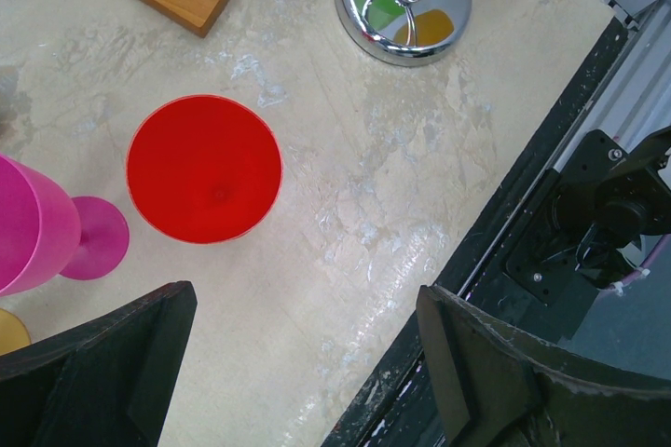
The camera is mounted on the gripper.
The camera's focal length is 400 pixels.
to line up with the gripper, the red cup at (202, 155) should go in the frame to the right.
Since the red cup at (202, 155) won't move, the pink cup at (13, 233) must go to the right in the image to meet it.
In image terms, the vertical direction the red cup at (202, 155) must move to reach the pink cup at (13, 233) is down.
